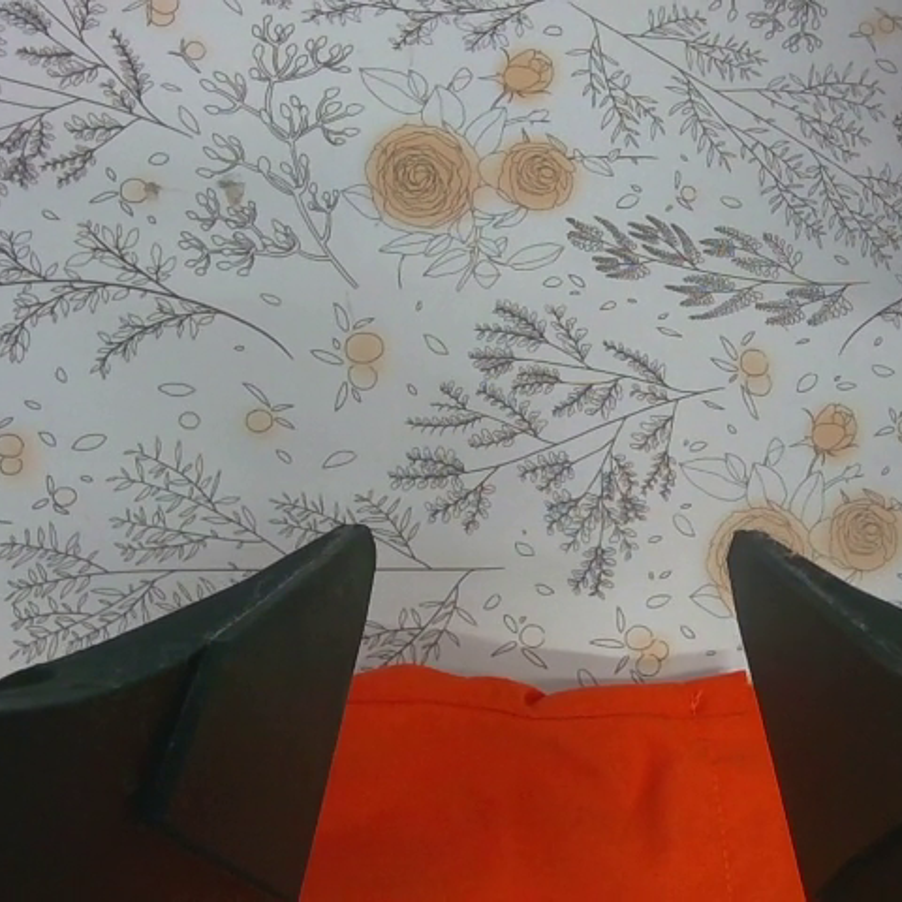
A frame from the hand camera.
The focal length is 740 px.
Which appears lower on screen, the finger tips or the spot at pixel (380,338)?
the finger tips

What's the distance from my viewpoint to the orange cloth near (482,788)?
21.1 cm

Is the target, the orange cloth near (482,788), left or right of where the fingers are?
left

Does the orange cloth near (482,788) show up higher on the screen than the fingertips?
no

